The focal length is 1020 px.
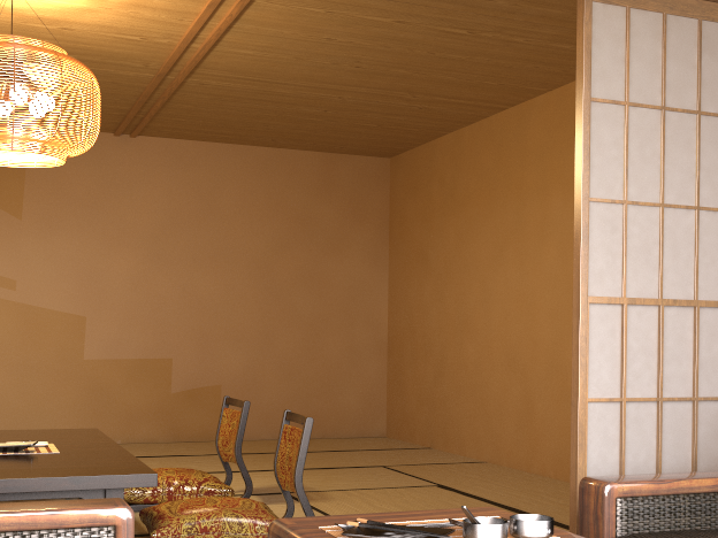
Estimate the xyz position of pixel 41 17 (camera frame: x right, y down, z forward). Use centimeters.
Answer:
(-162, -128, 542)

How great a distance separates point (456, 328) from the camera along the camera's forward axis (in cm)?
781

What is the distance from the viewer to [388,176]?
9.21m

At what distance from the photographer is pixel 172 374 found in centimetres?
843

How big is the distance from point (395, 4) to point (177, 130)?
3.56 m

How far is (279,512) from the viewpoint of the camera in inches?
199

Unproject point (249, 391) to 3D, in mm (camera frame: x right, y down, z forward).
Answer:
(-930, 1041, 8646)

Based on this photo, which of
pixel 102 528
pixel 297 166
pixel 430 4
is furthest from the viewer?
pixel 297 166

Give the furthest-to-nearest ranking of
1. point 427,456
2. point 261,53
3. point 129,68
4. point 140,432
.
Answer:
point 140,432
point 427,456
point 129,68
point 261,53

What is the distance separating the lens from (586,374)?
294 centimetres

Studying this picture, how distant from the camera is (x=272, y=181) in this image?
8.83m

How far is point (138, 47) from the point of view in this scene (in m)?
5.91

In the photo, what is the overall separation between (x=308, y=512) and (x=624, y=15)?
2.31 metres

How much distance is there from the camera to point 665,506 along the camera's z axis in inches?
99.1

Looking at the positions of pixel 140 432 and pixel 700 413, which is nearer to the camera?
pixel 700 413

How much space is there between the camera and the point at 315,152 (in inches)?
354

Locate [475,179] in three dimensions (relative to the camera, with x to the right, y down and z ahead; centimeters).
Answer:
(87, -66, 761)

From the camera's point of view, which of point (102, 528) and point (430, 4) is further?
point (430, 4)

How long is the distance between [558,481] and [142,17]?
3.62 meters

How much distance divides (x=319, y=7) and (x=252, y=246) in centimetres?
384

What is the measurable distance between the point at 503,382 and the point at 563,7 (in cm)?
290

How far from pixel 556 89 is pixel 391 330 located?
10.3ft

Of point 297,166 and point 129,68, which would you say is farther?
point 297,166
